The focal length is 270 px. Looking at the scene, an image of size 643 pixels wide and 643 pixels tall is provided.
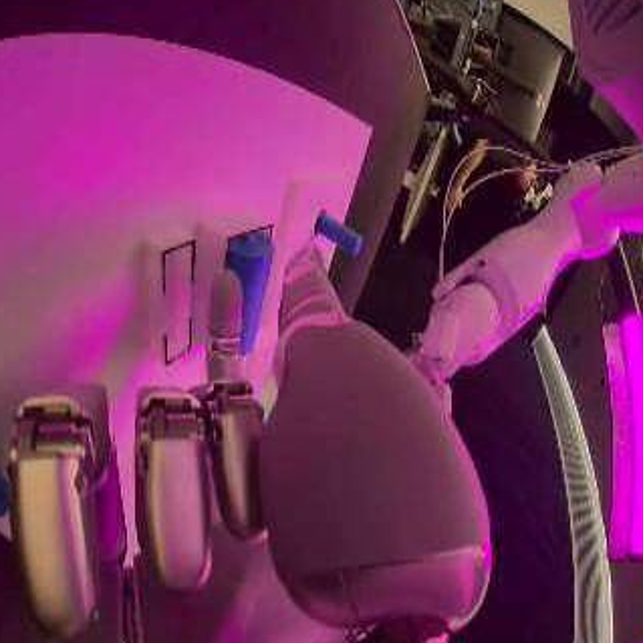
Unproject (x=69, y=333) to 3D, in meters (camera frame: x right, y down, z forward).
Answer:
(-0.101, 0.001, 0.080)

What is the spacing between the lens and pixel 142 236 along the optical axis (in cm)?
10.0

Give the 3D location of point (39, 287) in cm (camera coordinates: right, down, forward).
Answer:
(-9.8, -1.3, 6.2)

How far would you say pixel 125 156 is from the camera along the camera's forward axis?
3.10 inches

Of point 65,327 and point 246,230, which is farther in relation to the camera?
point 246,230

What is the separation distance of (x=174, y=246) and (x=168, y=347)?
47 mm

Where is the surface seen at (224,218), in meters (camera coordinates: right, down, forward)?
(-0.053, -0.048, 0.145)

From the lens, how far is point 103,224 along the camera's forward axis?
3.18 inches

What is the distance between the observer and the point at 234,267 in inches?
5.30

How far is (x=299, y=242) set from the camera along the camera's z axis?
23.6 centimetres

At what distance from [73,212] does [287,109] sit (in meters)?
0.13

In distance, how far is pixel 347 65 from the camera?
0.20 m

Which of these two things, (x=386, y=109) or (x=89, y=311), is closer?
(x=89, y=311)

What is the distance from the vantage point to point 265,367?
0.974ft

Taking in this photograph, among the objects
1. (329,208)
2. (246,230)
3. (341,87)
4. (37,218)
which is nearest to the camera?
(37,218)

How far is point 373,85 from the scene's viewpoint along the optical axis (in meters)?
0.26

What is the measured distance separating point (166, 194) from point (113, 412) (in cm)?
9.8

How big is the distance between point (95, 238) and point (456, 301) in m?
0.40

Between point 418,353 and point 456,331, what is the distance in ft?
0.19

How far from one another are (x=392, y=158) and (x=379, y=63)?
0.704 feet

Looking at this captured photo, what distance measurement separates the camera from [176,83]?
8.5cm

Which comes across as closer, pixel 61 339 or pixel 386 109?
pixel 61 339

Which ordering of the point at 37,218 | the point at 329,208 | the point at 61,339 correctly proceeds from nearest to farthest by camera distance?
the point at 37,218 < the point at 61,339 < the point at 329,208
